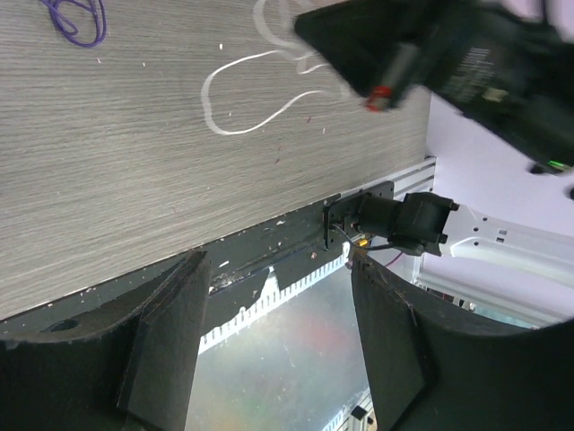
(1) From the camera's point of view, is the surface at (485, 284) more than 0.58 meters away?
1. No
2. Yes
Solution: 2. Yes
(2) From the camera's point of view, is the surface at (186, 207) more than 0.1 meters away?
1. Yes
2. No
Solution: 1. Yes
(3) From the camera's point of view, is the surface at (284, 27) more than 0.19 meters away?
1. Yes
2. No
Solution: 1. Yes
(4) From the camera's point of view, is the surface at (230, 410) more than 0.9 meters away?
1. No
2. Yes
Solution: 1. No
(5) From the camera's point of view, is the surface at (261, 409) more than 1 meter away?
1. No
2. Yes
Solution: 1. No
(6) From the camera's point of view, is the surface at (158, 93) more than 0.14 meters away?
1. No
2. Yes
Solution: 2. Yes
